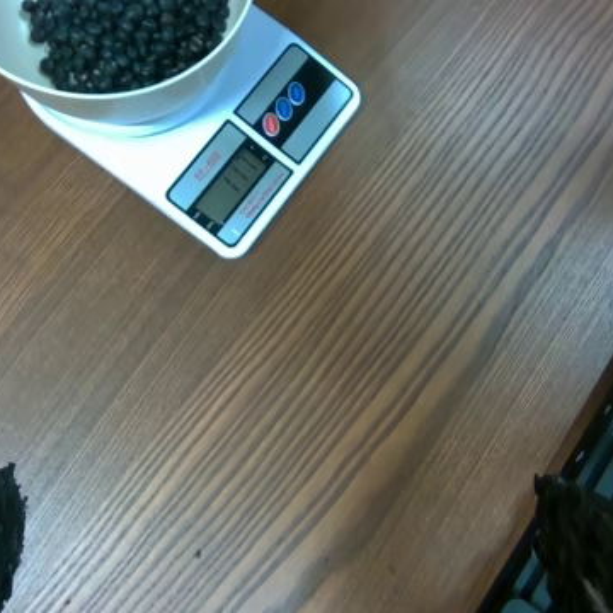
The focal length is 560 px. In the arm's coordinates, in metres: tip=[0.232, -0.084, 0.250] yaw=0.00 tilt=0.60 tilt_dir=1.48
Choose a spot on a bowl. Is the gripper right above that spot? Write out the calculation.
Bowl: pixel (116, 108)
Going straight down, the gripper lands at: (262, 419)
Gap right in the image ≈ -0.081 m
Gap up in the image ≈ 0.164 m
Image right, in the arm's axes = (cos(yaw), sin(yaw)) = (cos(0.00), sin(0.00)) = (1.000, 0.000)
Image up, in the arm's axes = (-sin(yaw), cos(yaw)) = (0.000, 1.000)
Move = gap right × image right + gap up × image up = -0.081 × (1.000, 0.000) + 0.164 × (0.000, 1.000) = (-0.081, 0.164) m
Target = tip + move = (0.232, -0.084) + (-0.081, 0.164) = (0.151, 0.080) m
Distance to move = √((-0.081)² + 0.164²) = 0.183 m
Lined up (within 0.02 m)? 0.183 ≥ 0.02, so no
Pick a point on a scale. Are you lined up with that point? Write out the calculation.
Scale: pixel (215, 162)
Going straight down, the gripper lands at: (262, 419)
Gap right in the image ≈ -0.034 m
Gap up in the image ≈ 0.163 m
Image right, in the arm's axes = (cos(yaw), sin(yaw)) = (cos(0.00), sin(0.00)) = (1.000, 0.000)
Image up, in the arm's axes = (-sin(yaw), cos(yaw)) = (0.000, 1.000)
Move = gap right × image right + gap up × image up = -0.034 × (1.000, 0.000) + 0.163 × (0.000, 1.000) = (-0.034, 0.163) m
Target = tip + move = (0.232, -0.084) + (-0.034, 0.163) = (0.198, 0.079) m
Distance to move = √((-0.034)² + 0.163²) = 0.167 m
Lined up (within 0.02 m)? 0.167 ≥ 0.02, so no
